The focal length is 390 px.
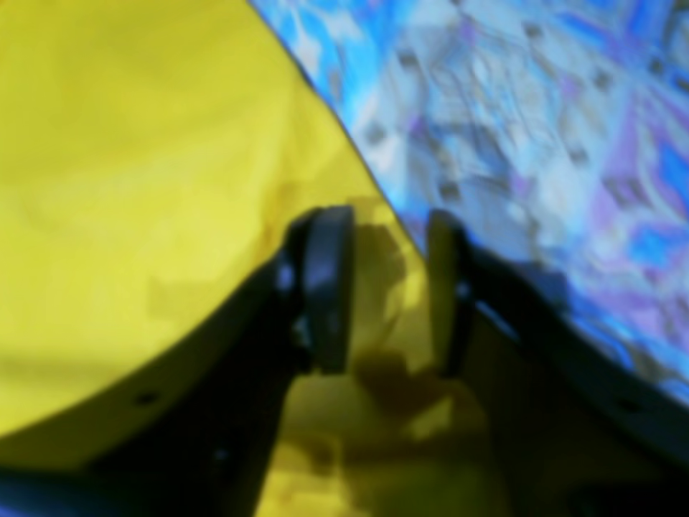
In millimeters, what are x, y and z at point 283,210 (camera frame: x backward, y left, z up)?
(-147, 22, 18)

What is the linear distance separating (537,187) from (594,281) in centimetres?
4.1

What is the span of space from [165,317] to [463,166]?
12.1 cm

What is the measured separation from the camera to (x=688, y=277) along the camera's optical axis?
13.6cm

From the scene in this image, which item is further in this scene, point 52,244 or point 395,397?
point 52,244

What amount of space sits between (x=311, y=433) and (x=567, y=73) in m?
0.167

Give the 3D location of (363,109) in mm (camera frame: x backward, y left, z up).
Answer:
(-152, -8, 58)

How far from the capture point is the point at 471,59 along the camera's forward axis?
15.4cm

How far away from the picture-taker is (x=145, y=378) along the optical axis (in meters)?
0.064

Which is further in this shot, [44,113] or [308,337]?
[44,113]

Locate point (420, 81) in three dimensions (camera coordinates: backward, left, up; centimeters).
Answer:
(-15.3, -3.1, 7.0)

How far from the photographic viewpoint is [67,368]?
14.1 centimetres

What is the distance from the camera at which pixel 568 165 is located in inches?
5.71

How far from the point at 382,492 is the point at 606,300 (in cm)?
10.3

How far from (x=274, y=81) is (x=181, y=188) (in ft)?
0.178

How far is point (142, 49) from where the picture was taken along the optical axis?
0.525 feet

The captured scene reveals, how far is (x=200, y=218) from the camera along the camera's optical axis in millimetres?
148

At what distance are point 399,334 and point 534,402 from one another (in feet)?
0.219

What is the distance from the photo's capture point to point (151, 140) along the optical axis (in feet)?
0.504

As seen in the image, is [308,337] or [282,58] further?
[282,58]

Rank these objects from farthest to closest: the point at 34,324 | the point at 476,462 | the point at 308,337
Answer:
the point at 34,324 > the point at 476,462 > the point at 308,337

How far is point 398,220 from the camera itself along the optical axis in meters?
0.145

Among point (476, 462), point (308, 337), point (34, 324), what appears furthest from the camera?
point (34, 324)
